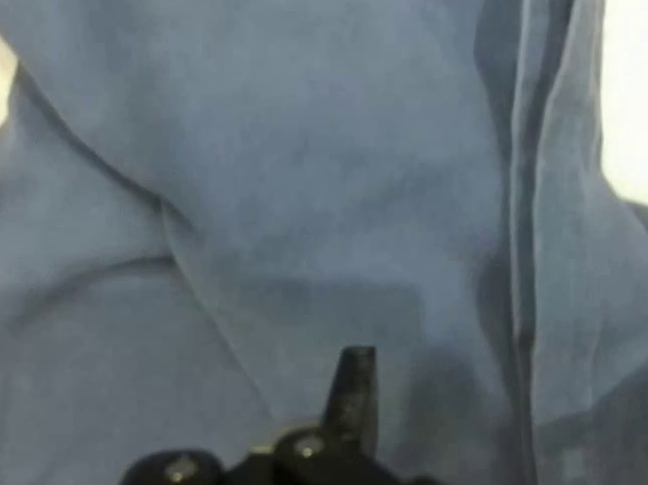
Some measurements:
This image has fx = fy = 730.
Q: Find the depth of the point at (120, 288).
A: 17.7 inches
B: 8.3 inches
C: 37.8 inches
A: B
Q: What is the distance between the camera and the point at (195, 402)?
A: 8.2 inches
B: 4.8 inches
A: A
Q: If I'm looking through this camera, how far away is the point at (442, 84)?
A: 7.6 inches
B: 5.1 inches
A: A
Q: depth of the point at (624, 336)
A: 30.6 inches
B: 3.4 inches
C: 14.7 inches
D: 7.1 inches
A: D
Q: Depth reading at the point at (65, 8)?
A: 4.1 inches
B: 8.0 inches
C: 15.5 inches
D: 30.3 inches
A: B
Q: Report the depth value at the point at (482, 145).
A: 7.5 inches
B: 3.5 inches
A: A
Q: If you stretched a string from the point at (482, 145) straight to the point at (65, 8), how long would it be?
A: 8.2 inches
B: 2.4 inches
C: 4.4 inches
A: C
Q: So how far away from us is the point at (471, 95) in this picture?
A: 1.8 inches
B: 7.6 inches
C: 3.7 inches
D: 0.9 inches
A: B
